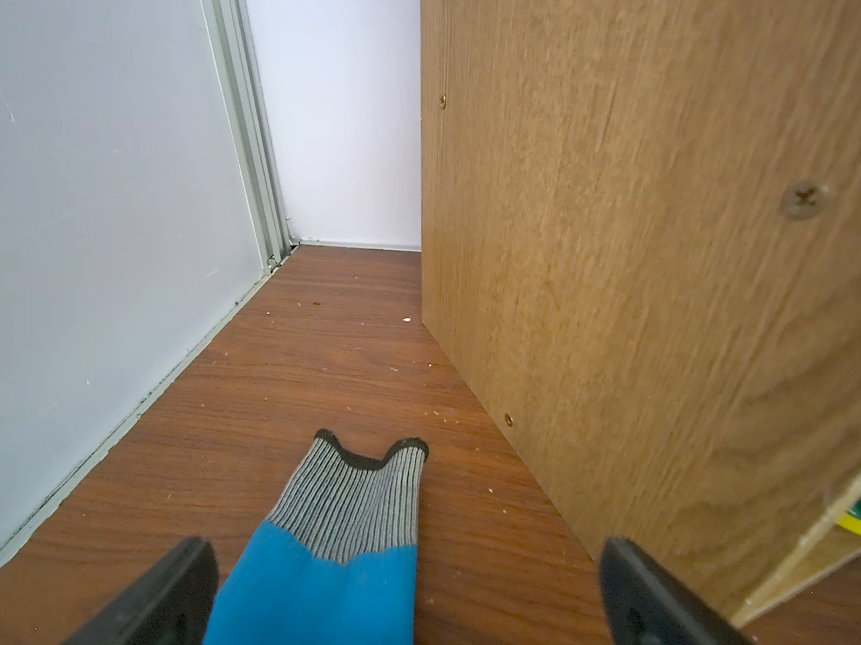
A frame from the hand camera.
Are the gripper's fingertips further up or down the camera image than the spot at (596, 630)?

up

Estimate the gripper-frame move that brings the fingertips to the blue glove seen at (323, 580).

left 3.2 cm, down 8.5 cm and forward 4.1 cm

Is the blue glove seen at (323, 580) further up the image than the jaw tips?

no

